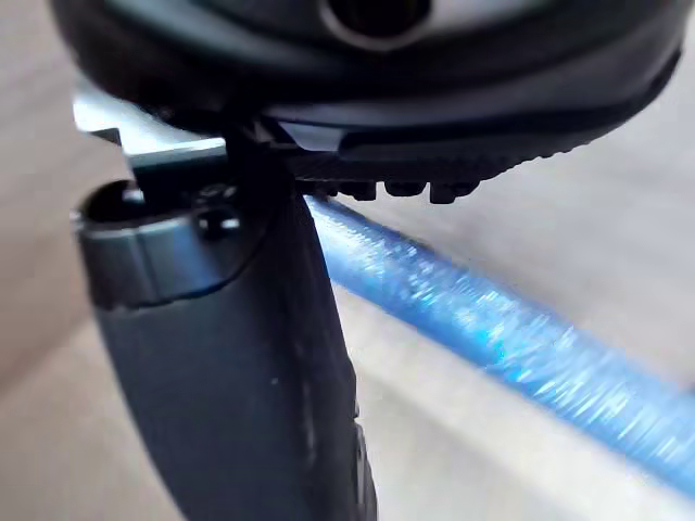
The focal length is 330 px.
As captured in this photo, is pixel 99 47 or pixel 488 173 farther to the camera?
pixel 488 173

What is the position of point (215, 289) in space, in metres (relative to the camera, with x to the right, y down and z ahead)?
(-0.020, 0.003, 0.047)

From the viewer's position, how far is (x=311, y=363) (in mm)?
63

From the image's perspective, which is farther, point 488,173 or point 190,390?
point 488,173

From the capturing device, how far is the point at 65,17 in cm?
4.2

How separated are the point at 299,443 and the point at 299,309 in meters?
0.025

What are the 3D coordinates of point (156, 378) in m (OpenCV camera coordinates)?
(-0.030, 0.017, 0.051)

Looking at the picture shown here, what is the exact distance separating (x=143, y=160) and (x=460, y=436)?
29.9cm

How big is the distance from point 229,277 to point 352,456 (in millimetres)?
59

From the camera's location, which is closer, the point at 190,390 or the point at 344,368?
the point at 190,390

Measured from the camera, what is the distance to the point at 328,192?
104 millimetres

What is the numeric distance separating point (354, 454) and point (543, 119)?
82 millimetres

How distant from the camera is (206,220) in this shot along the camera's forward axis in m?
0.045

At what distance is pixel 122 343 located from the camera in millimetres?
49

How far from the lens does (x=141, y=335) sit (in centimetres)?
4.8

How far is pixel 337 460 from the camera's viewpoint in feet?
0.234

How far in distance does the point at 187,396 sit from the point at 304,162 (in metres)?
0.046

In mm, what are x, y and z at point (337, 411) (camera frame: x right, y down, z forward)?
(-4, 32, 72)

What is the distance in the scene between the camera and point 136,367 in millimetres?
50

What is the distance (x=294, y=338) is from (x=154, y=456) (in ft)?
0.099

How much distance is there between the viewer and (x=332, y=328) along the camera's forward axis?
7.4 centimetres
